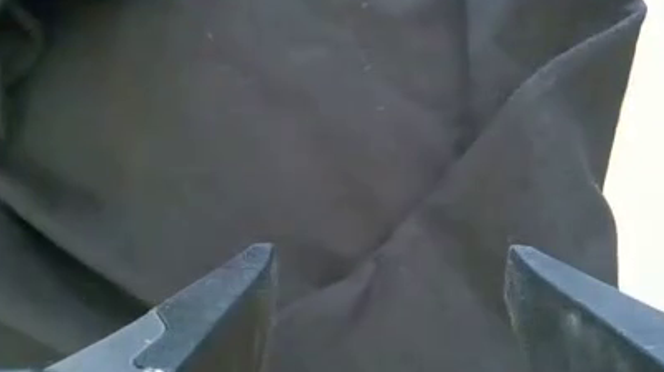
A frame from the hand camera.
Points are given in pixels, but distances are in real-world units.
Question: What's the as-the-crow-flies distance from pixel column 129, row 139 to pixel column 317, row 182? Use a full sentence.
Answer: A straight line from pixel column 129, row 139 to pixel column 317, row 182 would be 3.3 inches long.

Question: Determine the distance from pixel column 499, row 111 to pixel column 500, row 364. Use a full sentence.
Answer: The 3D distance between pixel column 499, row 111 and pixel column 500, row 364 comes to 3.4 inches.

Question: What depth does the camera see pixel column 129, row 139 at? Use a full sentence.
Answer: Looking through the camera, pixel column 129, row 139 is about 8.8 inches away.

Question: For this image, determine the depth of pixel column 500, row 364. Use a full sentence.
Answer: Pixel column 500, row 364 has a depth from the camera of 7.0 inches.

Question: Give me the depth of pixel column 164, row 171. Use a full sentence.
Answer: The z-distance from the camera to pixel column 164, row 171 is 8.6 inches.

